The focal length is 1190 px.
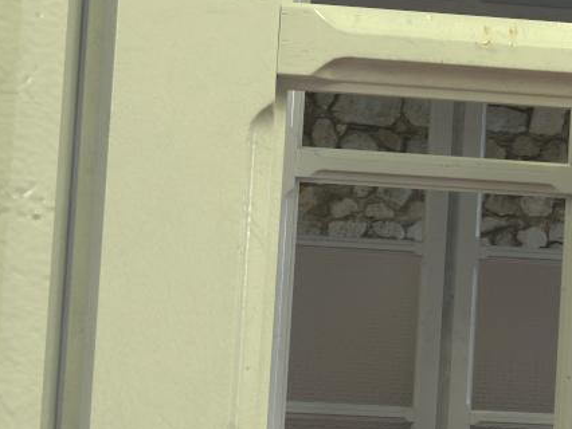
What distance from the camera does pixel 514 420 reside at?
9.54 ft

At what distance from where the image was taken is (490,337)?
2.93m

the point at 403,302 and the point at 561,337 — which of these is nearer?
the point at 561,337

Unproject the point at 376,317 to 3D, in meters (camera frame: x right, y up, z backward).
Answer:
(0.22, -0.25, -2.94)

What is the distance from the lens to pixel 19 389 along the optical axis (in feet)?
1.88

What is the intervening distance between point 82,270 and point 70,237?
0.02 metres

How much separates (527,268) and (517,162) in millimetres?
1540

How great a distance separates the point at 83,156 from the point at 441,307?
7.83ft

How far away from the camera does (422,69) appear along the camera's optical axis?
22.7 inches

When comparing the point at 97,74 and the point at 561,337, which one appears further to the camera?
the point at 561,337

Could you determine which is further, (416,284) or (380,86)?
(416,284)

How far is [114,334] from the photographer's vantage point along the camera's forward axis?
573 millimetres

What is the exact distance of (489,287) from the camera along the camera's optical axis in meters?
2.93

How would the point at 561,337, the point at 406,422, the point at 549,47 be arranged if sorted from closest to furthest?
1. the point at 549,47
2. the point at 561,337
3. the point at 406,422

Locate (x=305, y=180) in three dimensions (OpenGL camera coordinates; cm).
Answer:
(2, 4, -144)

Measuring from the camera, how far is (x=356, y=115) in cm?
296

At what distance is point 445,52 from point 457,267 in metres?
2.39

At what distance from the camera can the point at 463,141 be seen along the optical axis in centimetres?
293

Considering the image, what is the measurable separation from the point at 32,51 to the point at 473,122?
7.97ft

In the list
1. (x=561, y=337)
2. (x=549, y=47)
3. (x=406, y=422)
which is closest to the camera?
(x=549, y=47)

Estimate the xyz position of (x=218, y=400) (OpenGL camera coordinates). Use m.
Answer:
(-0.03, -0.09, -0.57)

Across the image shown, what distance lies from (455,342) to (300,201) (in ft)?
1.71

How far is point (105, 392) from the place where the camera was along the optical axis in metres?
0.57
